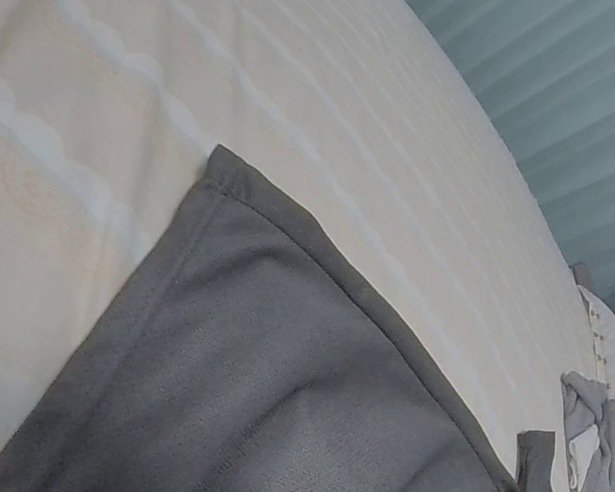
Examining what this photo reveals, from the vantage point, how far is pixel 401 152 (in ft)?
1.375

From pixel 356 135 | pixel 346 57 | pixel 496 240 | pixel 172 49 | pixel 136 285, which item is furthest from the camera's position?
pixel 496 240

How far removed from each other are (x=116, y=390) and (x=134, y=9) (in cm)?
21.4

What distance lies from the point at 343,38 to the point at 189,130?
33.4 centimetres

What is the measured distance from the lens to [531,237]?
0.888 metres

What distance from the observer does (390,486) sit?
0.611 feet

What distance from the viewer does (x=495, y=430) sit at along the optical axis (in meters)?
0.348

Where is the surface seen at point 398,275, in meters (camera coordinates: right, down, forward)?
(0.065, 0.020, 0.299)

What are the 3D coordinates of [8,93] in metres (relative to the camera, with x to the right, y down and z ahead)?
(-0.111, -0.067, 0.131)

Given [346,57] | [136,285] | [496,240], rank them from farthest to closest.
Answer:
[496,240] → [346,57] → [136,285]

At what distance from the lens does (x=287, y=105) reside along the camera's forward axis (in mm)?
283

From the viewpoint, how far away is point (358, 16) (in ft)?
1.899

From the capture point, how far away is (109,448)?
10.1cm

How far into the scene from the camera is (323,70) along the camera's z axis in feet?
1.192

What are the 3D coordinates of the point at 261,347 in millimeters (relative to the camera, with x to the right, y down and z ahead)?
(-18, 41, 162)

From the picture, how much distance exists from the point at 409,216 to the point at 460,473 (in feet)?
0.669

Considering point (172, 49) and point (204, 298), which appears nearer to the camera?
point (204, 298)

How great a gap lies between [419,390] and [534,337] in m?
0.430

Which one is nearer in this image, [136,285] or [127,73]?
[136,285]

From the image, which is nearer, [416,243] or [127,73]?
[127,73]

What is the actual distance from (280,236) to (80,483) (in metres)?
0.138

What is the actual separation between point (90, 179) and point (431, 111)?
22.17 inches

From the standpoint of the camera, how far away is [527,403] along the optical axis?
17.83 inches
